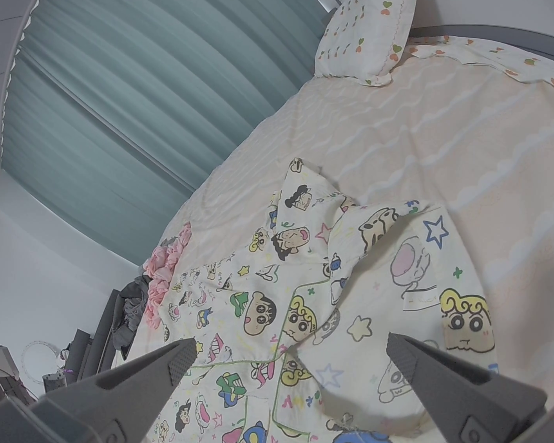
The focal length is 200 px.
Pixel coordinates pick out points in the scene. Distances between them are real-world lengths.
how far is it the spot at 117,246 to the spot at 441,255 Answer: 3.045 meters
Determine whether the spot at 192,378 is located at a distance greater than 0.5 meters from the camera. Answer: no
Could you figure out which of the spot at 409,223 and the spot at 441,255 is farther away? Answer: the spot at 409,223
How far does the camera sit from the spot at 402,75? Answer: 0.364 meters
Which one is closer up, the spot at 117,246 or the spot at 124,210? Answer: the spot at 124,210
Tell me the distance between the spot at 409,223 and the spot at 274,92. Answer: 1.454 meters
